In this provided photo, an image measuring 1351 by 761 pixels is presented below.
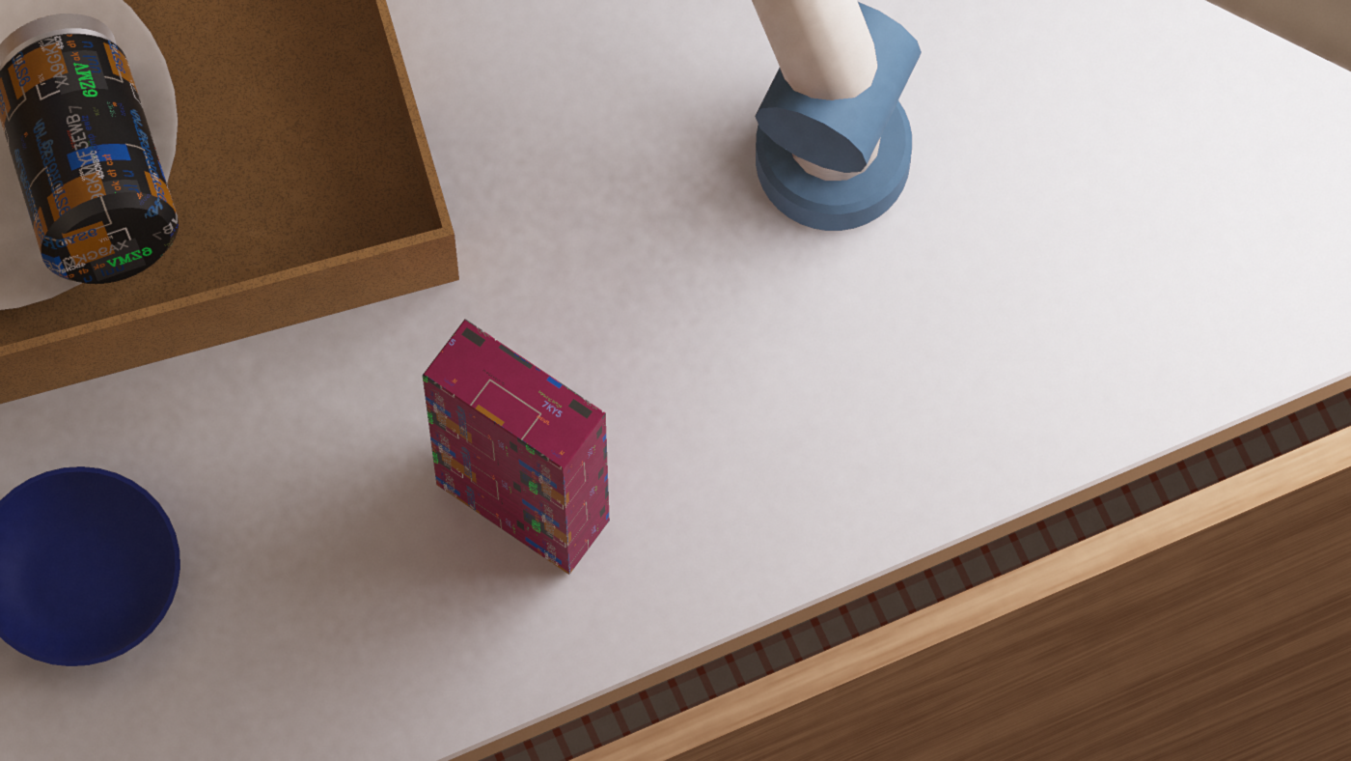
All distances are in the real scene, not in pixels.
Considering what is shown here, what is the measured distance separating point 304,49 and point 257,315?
0.17 metres

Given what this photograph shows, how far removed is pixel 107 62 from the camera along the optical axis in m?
3.13

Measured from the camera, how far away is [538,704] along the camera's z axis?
121.72 inches

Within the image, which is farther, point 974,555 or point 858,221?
point 974,555

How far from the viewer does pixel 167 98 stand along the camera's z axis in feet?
10.44

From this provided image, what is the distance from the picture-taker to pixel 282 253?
3174 mm

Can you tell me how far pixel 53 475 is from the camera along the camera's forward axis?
10.189 feet

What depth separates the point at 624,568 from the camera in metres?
3.12

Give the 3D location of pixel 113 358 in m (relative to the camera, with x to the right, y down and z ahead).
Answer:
(-0.314, -0.012, 3.132)

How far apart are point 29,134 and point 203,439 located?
19.7 centimetres

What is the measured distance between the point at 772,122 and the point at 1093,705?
407 millimetres

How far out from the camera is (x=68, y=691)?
309.4 centimetres

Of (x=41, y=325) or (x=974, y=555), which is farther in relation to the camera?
(x=974, y=555)

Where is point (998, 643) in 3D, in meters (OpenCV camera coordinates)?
(0.173, 0.141, 2.996)

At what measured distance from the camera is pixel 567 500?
9.818 ft

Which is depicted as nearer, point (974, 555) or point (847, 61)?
point (847, 61)

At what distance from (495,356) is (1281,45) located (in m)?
0.55
